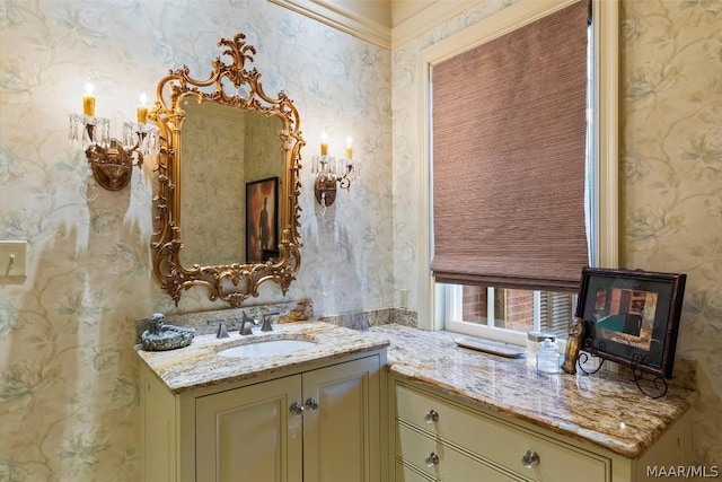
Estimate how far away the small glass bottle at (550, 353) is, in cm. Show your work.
Edges: (546, 338), (549, 374)
Actual size ≈ 13.4 cm
Size in the image = √((549 - 546)² + (374 - 338)²) = 36 px
Focal length ≈ 400 px
Depth = focal length × actual size / size in the image = 400 × 13.4 / 36 = 148.9 cm
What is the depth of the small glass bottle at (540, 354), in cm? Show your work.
Edges: (542, 332), (542, 371)
Actual size ≈ 15.2 cm
Size in the image = 371 - 332 = 39 px
Depth = focal length × actual size / size in the image = 400 × 15.2 / 39 = 155.9 cm
